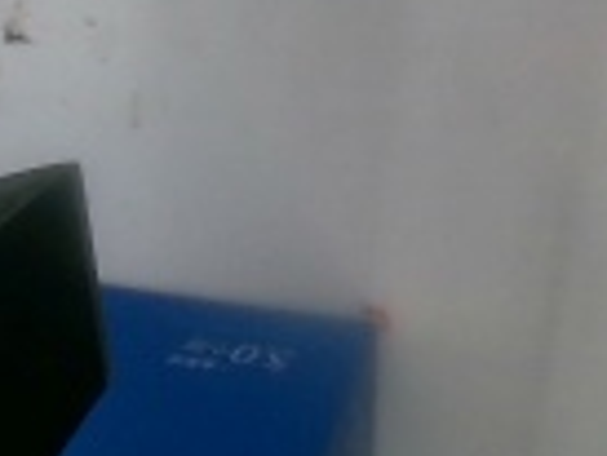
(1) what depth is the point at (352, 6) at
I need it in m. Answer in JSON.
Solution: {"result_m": 0.267}
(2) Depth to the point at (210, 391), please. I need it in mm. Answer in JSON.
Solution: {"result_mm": 270}
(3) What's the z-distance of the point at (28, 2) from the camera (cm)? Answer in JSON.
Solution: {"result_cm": 29.2}
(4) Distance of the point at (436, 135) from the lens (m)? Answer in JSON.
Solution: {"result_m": 0.275}
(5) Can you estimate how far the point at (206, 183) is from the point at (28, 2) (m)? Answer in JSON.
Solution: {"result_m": 0.073}
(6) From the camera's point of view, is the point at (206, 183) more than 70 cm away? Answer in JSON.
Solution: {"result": false}
